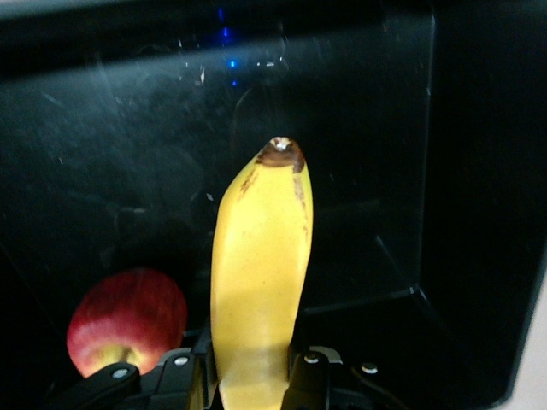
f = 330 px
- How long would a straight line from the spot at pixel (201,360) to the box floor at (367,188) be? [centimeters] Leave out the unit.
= 16.4
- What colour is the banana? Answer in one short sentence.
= The banana is yellow.
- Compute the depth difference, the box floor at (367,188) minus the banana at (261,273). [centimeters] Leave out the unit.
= 12.6
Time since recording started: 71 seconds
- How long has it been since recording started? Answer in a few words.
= 71 seconds
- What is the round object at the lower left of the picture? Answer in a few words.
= An apple
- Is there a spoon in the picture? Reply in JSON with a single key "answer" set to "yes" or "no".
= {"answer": "no"}
